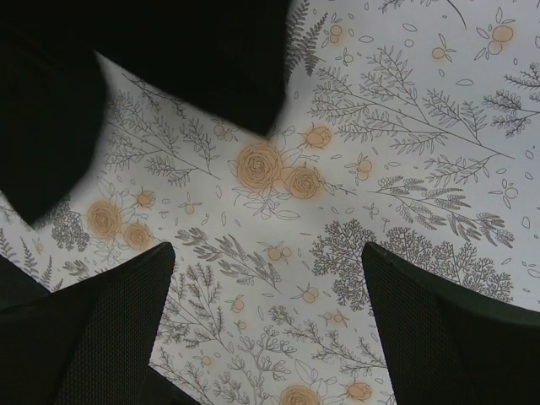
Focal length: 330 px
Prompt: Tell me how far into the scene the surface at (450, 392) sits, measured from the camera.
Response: ~77 millimetres

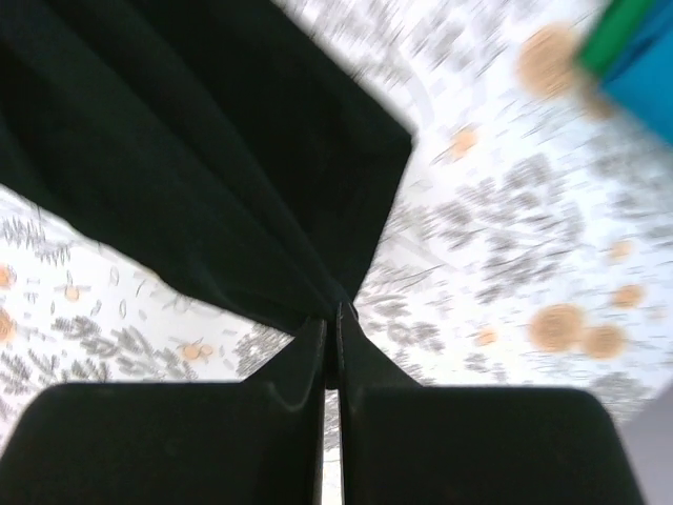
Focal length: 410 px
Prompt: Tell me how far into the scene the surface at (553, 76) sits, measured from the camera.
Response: ~248 millimetres

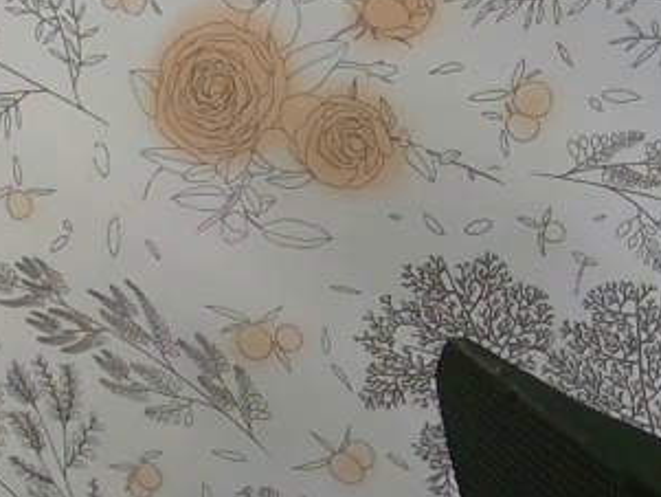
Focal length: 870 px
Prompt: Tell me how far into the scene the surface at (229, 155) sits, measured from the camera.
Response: ~259 millimetres

